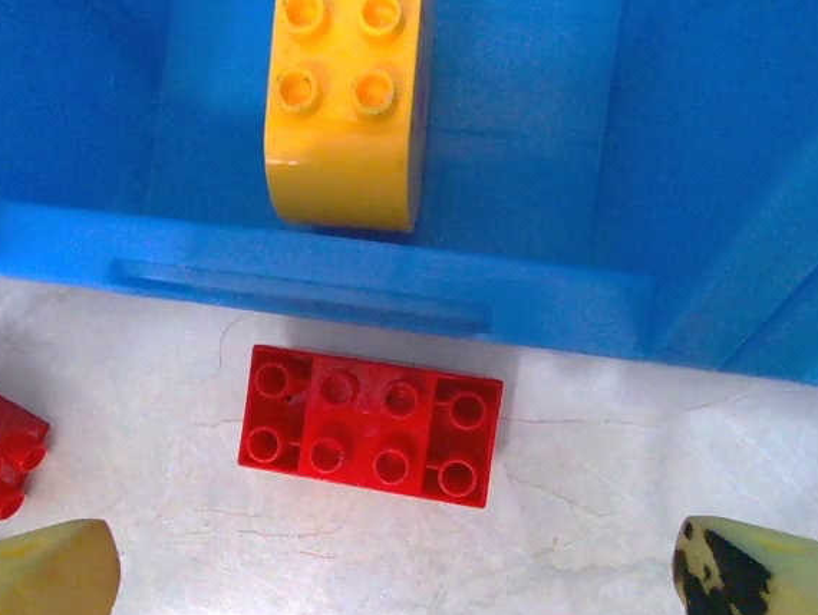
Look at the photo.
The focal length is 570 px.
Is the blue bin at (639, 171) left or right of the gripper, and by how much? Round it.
5 cm right, more or less.

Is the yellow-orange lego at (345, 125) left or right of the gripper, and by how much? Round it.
1 cm left, more or less.

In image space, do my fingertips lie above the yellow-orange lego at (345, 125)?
Nope.

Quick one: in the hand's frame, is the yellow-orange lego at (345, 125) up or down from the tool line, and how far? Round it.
It's 6 cm up.

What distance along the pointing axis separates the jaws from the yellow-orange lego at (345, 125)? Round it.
Still 6 cm.

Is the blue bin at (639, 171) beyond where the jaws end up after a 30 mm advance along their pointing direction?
Yep

